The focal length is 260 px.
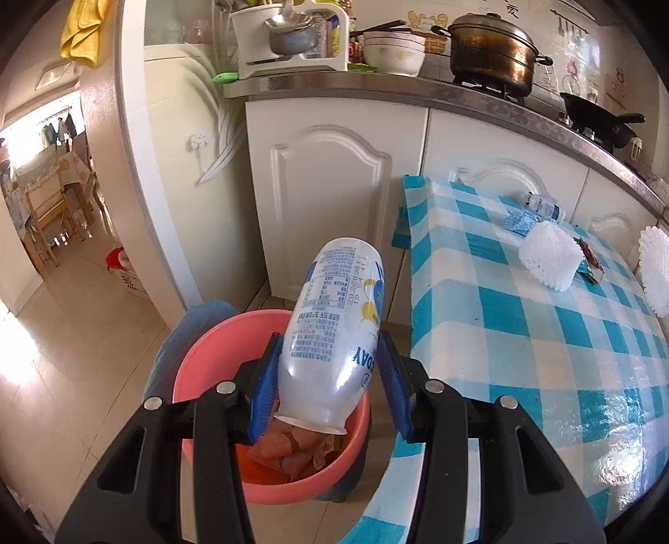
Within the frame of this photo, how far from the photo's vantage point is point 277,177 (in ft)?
1.918

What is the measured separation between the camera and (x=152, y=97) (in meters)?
0.317

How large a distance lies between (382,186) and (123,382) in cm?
108.8

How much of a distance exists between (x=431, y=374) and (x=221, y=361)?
0.856 feet

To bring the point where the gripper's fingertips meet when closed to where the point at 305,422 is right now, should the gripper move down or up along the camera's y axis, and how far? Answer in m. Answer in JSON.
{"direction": "down", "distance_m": 0.021}

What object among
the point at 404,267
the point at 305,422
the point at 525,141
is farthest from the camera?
the point at 404,267

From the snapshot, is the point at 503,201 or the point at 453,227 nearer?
the point at 453,227

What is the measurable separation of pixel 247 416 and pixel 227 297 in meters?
0.768

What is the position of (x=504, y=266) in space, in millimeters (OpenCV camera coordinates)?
(213, -8, 262)

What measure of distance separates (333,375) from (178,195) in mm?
565

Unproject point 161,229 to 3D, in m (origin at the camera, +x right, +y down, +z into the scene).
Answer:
(-0.336, -0.086, 0.424)

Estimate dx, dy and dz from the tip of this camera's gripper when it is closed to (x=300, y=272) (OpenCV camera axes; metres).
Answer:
(-0.092, -0.037, 0.644)

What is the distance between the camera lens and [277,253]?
29.67 inches

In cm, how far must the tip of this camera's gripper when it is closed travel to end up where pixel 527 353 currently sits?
18.6

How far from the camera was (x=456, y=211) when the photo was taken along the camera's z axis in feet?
1.188

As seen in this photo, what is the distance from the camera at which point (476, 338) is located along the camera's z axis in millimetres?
187

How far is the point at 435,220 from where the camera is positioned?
33.9 centimetres

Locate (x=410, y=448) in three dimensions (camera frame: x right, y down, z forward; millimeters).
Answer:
(60, 130, 151)

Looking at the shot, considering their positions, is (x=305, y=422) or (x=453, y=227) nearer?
(x=305, y=422)

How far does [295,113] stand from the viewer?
47.1 cm

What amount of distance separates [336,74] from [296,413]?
20.44 inches

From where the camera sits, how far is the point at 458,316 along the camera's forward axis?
0.205 metres

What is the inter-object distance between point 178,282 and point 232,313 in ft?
0.690

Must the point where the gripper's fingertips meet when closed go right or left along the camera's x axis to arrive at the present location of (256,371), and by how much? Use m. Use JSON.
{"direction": "left", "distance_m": 0.026}

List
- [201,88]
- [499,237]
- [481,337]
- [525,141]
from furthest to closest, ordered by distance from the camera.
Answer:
[201,88] > [525,141] > [499,237] > [481,337]

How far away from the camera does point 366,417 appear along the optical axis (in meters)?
0.216

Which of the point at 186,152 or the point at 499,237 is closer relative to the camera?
the point at 499,237
